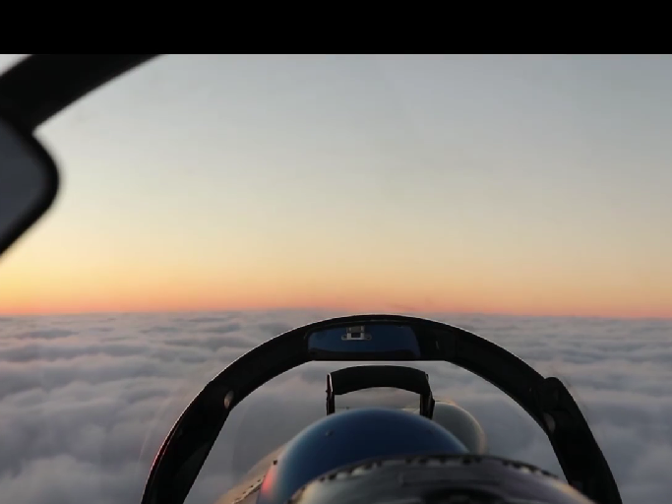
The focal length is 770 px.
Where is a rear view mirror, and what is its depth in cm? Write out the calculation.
Position in the image: (364, 344)
Edges: (307, 344), (417, 343)
Size in pixels = √((417 - 307)² + (344 - 343)²) = 110 px
Real size ≈ 17.2 cm
Distance from the camera = focal length · real size / size in pixels = 770 · 17.2 / 110 = 120.4 cm
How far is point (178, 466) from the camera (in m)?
1.14
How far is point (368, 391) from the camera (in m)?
1.25
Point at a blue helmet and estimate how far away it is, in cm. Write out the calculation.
Position in the image: (346, 450)
Edges: (258, 489), (429, 420)
Size in pixels = √((429 - 258)² + (489 - 420)²) = 184 px
Real size ≈ 22.2 cm
Distance from the camera = focal length · real size / size in pixels = 770 · 22.2 / 184 = 92.9 cm
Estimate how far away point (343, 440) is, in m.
0.92
